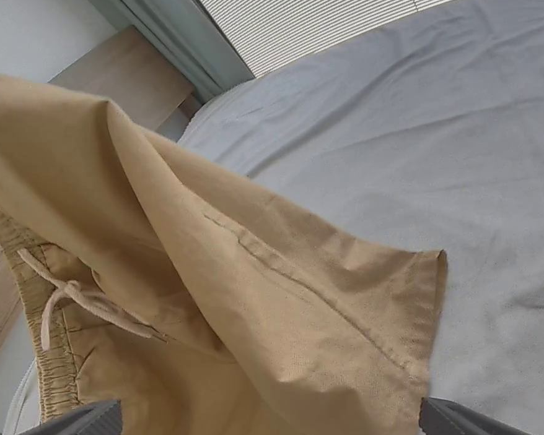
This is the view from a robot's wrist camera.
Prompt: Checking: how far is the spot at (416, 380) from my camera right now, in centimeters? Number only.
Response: 22.5

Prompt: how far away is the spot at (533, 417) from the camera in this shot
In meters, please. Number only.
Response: 0.163

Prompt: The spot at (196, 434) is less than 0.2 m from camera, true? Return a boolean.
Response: False

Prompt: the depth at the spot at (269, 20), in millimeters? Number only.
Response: 1140

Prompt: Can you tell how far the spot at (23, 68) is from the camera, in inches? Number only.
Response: 34.5

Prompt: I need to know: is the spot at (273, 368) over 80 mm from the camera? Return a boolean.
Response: True

